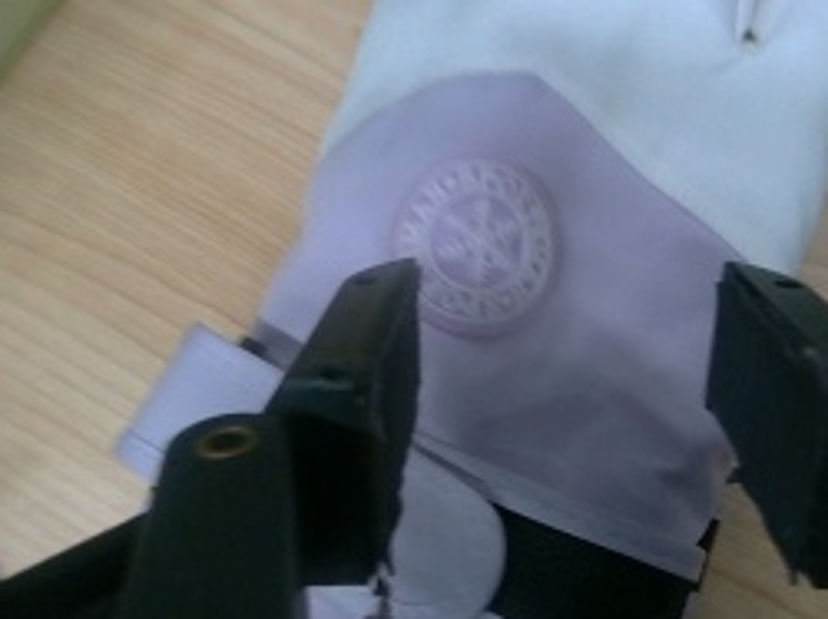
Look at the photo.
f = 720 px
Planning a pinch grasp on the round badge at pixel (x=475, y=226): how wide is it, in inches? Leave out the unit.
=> 1
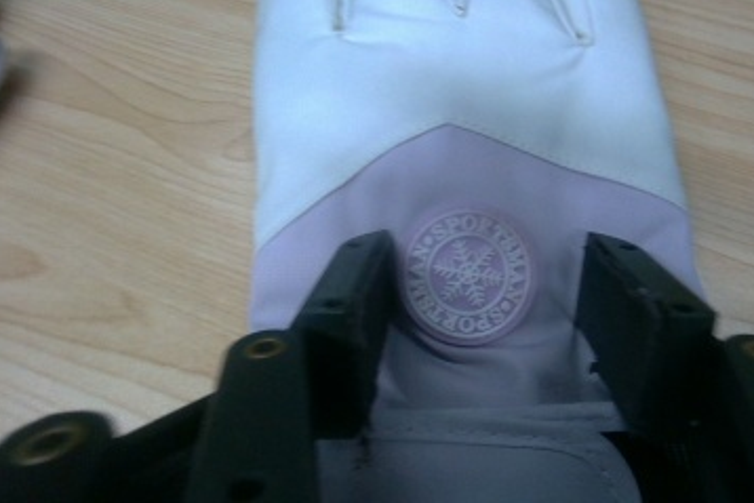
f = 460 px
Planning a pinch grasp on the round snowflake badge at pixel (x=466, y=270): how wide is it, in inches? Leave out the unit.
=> 1
